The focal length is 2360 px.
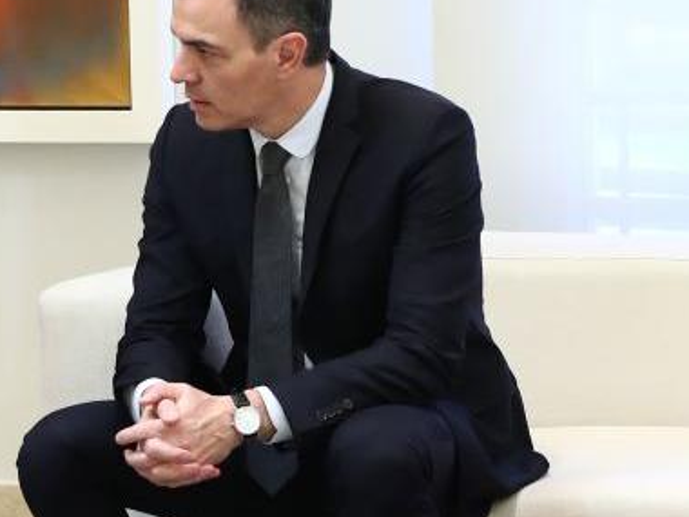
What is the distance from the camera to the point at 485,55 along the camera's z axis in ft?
14.7

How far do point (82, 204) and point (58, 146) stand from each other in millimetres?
126

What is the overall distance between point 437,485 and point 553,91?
137 cm

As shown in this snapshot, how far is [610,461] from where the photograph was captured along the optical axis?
3.58 m

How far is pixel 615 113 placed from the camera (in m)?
4.42

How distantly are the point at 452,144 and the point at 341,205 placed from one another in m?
0.18

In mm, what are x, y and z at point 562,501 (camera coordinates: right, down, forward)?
(312, 347, 3398)

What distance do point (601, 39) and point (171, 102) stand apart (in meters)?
0.85

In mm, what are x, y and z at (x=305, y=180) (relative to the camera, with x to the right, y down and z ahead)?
(-58, -116, 3496)

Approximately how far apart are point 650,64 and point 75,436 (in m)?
1.49

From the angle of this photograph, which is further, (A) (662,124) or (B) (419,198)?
(A) (662,124)

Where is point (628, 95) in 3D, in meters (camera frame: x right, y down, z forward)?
(0.53, -0.31, 4.41)

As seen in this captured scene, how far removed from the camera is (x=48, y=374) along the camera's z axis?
3799mm

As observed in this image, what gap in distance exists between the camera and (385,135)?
345 centimetres

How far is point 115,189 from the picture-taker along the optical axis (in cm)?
471

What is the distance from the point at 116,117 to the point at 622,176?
1.00m

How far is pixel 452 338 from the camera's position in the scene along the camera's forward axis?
11.1 feet

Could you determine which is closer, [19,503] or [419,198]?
[419,198]

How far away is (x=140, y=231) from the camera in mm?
4698

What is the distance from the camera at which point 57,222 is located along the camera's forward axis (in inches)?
187

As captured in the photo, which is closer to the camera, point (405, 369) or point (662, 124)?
point (405, 369)
